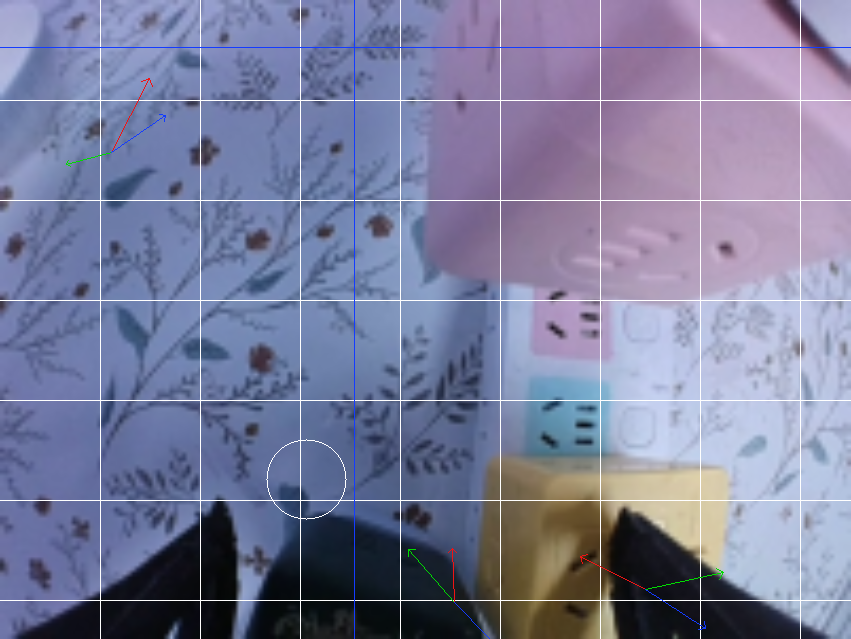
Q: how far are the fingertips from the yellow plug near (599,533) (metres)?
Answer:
0.042
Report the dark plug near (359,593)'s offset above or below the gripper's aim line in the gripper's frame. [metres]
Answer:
down by 0.011
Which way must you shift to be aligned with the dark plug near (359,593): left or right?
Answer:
left
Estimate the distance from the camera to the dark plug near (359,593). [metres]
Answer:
0.092
